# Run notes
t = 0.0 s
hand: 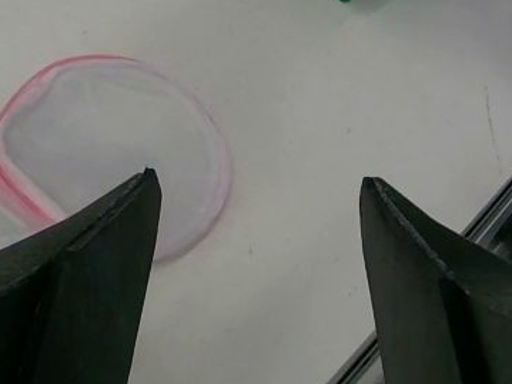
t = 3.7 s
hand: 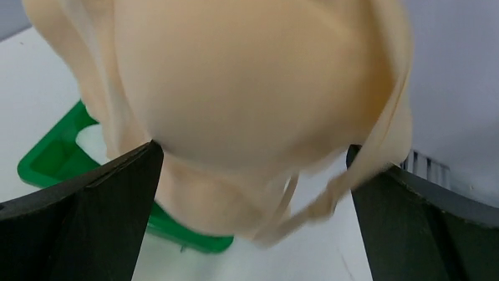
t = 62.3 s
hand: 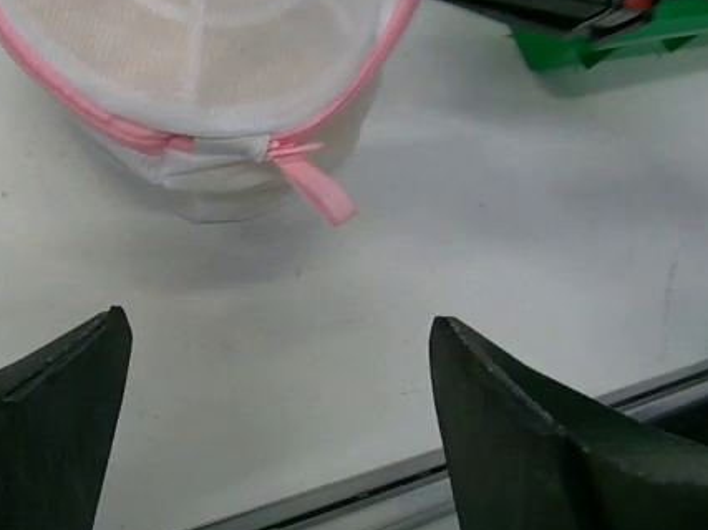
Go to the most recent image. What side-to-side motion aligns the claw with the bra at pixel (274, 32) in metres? Left: 0.006m
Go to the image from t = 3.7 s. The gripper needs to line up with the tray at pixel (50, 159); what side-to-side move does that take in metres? Left: 0.252m
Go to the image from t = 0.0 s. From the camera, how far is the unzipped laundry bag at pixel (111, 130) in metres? About 0.412m
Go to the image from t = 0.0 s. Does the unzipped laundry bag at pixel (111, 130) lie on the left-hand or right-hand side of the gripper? Left
